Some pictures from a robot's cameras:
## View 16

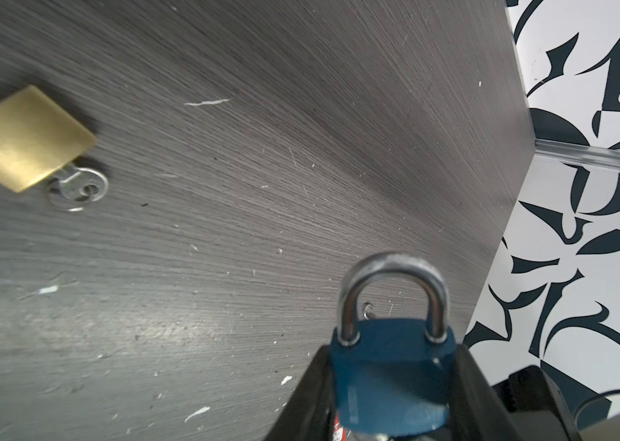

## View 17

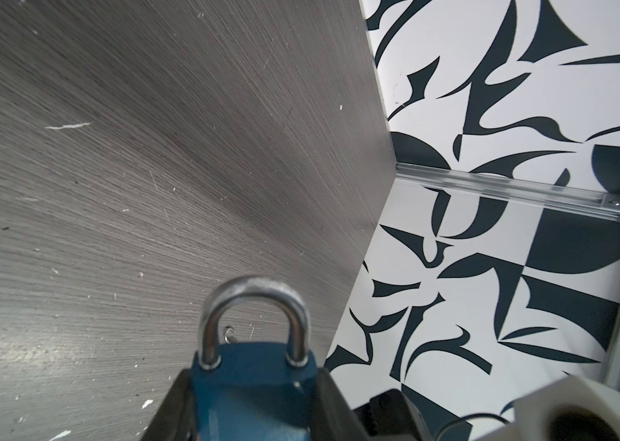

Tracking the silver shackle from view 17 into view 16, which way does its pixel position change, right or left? right
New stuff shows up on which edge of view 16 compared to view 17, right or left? left
